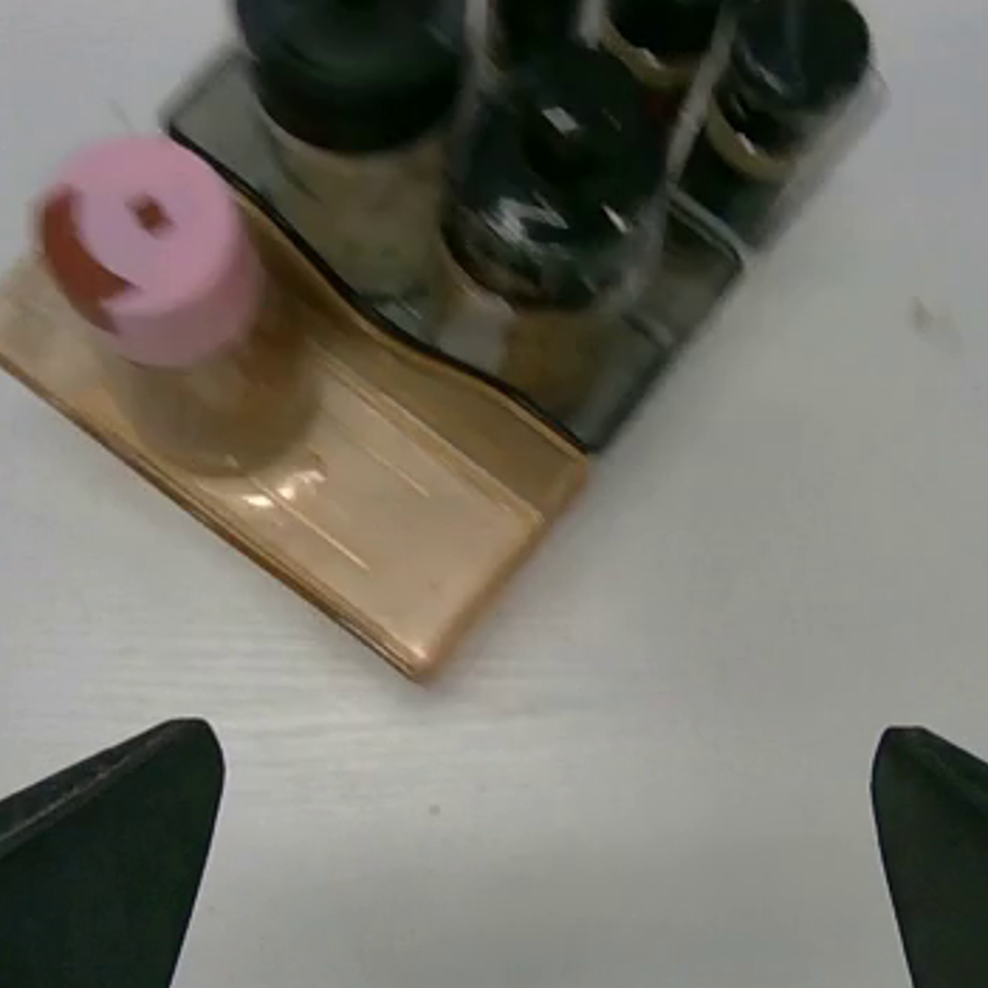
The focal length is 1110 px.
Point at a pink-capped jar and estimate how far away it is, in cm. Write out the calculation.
Location: (151, 249)
Edges: (102, 343), (260, 260)
Apparent size = √((260 − 102)² + (343 − 260)²) = 178 px
Actual size ≈ 4.4 cm
Distance = focal length × actual size ÷ apparent size = 1110 × 4.4 ÷ 178 = 27.4 cm
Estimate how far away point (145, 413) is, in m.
0.32
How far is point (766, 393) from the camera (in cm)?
39.4
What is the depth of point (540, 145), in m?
0.26
